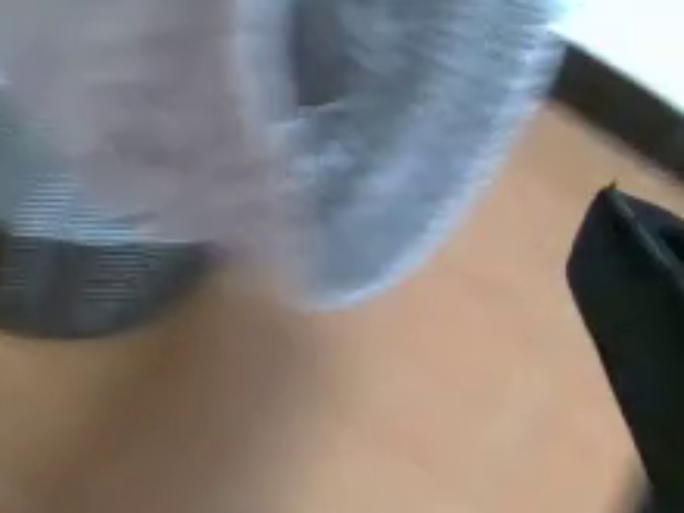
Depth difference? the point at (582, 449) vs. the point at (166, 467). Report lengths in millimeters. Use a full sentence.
Behind the point at (166, 467), at a greater camera distance, sits the point at (582, 449), by 213 millimetres.
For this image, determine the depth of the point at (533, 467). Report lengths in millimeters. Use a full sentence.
In this image, the depth of the point at (533, 467) is roughly 1067 millimetres.
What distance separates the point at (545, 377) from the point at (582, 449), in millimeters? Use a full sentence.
The point at (582, 449) lies at a distance from the point at (545, 377) of about 81 millimetres.
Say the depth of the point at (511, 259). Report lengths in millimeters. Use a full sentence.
Measured from the camera, the point at (511, 259) is 1199 millimetres away.
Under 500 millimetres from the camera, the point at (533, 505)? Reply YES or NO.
NO.
